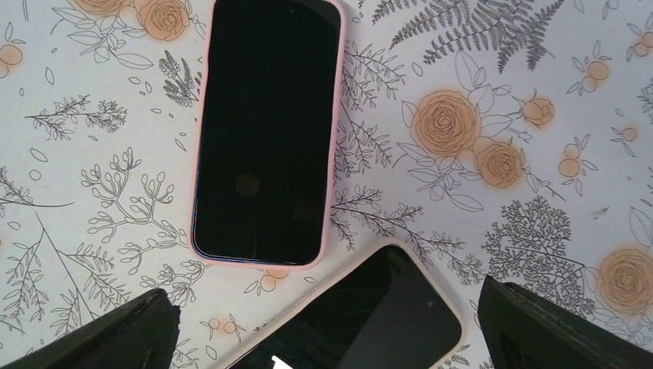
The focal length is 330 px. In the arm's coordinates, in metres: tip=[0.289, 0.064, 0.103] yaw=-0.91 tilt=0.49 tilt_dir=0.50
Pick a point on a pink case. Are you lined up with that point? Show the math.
Pink case: pixel (311, 264)
Going straight down, the gripper lands at: (323, 256)
Gap right in the image ≈ -0.006 m
Gap up in the image ≈ -0.004 m
Image right, in the arm's axes = (cos(yaw), sin(yaw)) = (cos(-0.91), sin(-0.91)) = (0.614, -0.790)
Image up, in the arm's axes = (-sin(yaw), cos(yaw)) = (0.790, 0.614)
Move = gap right × image right + gap up × image up = -0.006 × (0.614, -0.790) + (-0.004) × (0.790, 0.614) = (-0.007, 0.002) m
Goal = tip + move = (0.289, 0.064) + (-0.007, 0.002) = (0.282, 0.066) m
Distance to move = √((-0.007)² + 0.002²) = 0.007 m
Lined up (within 0.02 m)? 0.007 < 0.02, so yes
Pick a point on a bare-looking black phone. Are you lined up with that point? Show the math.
Bare-looking black phone: pixel (264, 167)
Going straight down, the gripper lands at: (323, 256)
Gap right in the image ≈ -0.032 m
Gap up in the image ≈ 0.049 m
Image right, in the arm's axes = (cos(yaw), sin(yaw)) = (cos(-0.91), sin(-0.91)) = (0.614, -0.790)
Image up, in the arm's axes = (-sin(yaw), cos(yaw)) = (0.790, 0.614)
Move = gap right × image right + gap up × image up = -0.032 × (0.614, -0.790) + 0.049 × (0.790, 0.614) = (0.019, 0.055) m
Goal = tip + move = (0.289, 0.064) + (0.019, 0.055) = (0.308, 0.119) m
Distance to move = √(0.019² + 0.055²) = 0.058 m
Lined up (within 0.02 m)? 0.058 ≥ 0.02, so no
